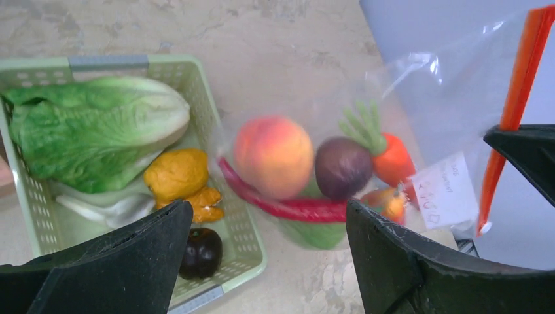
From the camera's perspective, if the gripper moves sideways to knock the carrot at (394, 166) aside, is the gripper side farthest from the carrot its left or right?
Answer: left
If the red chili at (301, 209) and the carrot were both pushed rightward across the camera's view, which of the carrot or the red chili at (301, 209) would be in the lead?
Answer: the carrot
